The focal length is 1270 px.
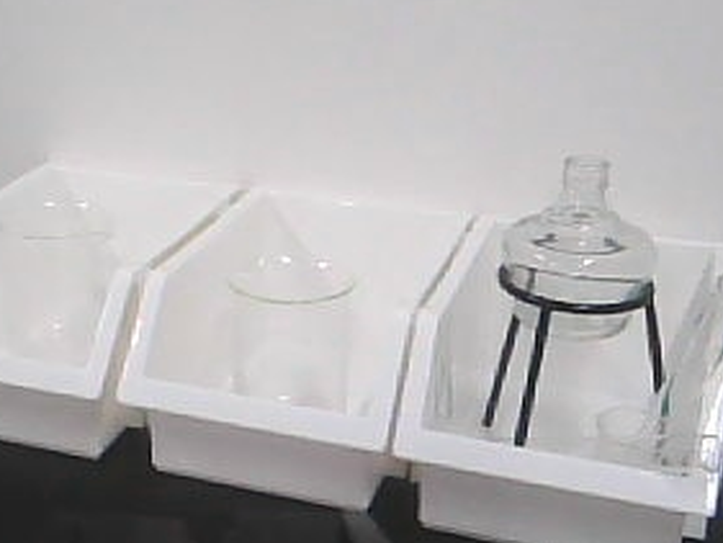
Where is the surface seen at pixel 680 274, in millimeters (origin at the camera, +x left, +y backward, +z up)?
(-191, -803, -2)

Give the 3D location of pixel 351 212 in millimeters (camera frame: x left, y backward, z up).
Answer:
(7, -865, 40)

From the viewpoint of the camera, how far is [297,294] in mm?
739

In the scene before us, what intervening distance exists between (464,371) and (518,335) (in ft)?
0.129

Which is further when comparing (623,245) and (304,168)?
(304,168)

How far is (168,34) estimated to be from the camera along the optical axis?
0.864 meters

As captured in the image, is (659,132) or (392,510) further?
(659,132)

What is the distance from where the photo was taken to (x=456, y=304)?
72.0 cm

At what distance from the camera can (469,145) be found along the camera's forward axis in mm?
840

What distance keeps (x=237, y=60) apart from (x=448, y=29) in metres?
0.144

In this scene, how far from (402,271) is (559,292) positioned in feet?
0.661

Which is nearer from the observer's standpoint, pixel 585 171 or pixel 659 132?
pixel 585 171

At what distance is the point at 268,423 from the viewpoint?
0.671m

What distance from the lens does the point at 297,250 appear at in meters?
0.869

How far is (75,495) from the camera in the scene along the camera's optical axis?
2.287ft

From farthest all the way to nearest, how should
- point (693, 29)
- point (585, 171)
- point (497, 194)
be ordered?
point (497, 194), point (693, 29), point (585, 171)

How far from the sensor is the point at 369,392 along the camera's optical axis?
2.291ft

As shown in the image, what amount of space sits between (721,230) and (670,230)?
29 millimetres

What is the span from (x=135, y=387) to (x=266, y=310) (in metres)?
0.085

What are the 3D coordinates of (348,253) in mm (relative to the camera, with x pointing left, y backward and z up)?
(9, -867, 12)

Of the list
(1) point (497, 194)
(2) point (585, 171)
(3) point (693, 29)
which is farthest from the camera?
(1) point (497, 194)

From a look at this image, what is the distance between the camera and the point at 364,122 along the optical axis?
851 mm

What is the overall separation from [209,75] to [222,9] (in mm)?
47
